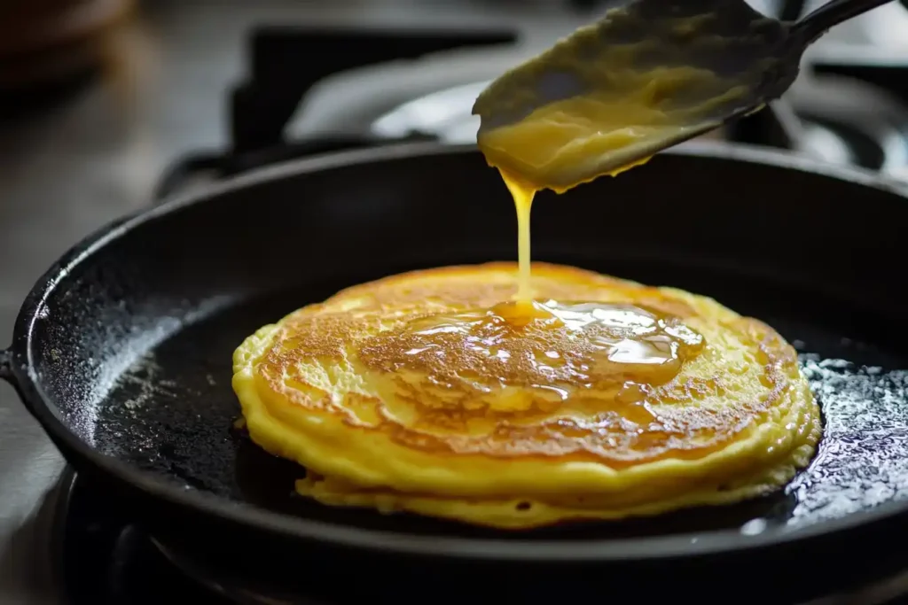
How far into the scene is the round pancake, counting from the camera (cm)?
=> 36.9 centimetres
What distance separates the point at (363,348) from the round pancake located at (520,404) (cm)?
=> 5.0 centimetres
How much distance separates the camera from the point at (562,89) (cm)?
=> 40.3 centimetres
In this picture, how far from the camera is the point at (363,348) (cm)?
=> 39.9 centimetres
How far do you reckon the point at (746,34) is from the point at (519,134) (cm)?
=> 6.4 centimetres
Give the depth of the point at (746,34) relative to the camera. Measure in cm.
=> 39.9 centimetres
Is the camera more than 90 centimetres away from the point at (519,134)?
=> no
